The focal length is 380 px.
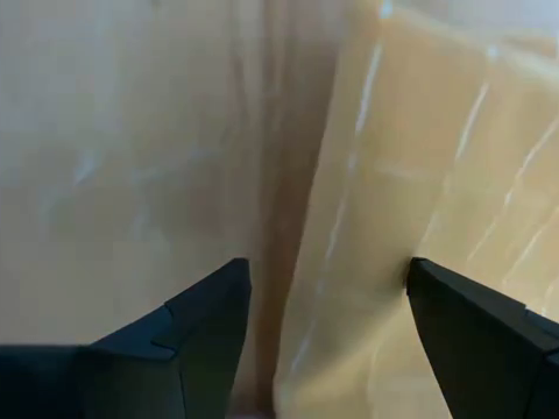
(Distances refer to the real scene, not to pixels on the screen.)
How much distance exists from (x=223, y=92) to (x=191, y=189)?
0.104 ft

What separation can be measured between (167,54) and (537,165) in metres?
0.131

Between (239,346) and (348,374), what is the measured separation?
67mm

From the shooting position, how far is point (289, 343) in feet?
0.453

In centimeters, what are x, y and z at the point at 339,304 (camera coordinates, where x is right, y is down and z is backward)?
(2.1, 3.3, -12.9)

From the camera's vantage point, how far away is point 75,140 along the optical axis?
0.108m

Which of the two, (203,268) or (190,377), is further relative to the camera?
(203,268)

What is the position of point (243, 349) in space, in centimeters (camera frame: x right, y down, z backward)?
(-1.4, 5.5, -14.7)

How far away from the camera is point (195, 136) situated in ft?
0.383

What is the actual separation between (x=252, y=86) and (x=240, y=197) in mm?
36

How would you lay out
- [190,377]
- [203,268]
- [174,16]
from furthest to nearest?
1. [203,268]
2. [174,16]
3. [190,377]

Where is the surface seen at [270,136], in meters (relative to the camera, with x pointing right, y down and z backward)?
(-0.003, -0.024, -0.123)

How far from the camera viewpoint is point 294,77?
0.390 ft

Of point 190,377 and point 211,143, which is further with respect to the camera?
point 211,143

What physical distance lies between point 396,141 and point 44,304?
0.123 meters

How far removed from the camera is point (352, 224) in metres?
0.120

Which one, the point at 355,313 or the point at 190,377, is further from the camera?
the point at 355,313

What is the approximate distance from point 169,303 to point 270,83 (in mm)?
74

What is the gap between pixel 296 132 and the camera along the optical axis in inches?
4.92

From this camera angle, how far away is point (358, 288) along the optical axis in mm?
127

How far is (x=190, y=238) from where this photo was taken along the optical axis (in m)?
0.127

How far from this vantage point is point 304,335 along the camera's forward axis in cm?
13.5

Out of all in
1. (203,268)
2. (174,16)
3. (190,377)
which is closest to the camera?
(190,377)
